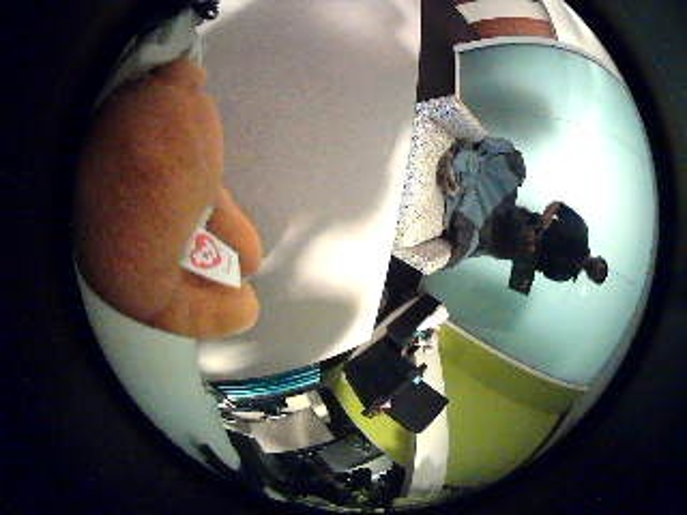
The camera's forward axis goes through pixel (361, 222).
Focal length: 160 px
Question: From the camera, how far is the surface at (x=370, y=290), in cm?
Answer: 21.1 cm.

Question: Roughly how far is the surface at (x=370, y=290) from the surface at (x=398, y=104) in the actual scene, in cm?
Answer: 23.7 cm.

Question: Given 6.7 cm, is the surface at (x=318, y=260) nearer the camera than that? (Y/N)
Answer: N.

